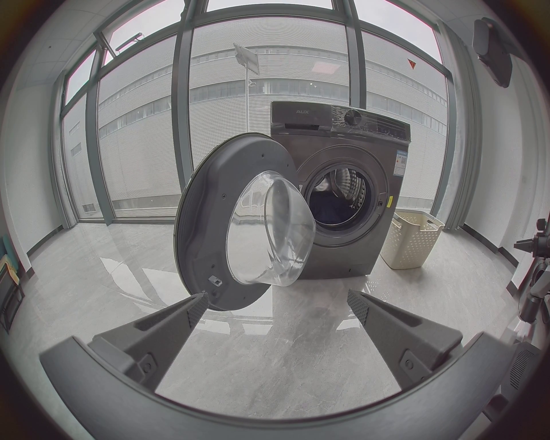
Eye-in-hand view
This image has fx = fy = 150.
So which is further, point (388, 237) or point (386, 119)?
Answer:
Point (388, 237)
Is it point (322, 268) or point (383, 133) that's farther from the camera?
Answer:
Point (322, 268)
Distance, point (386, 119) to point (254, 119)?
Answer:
0.991m
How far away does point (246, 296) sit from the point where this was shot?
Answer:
0.355m
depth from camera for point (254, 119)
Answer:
1.077m
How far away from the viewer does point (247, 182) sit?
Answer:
0.271m
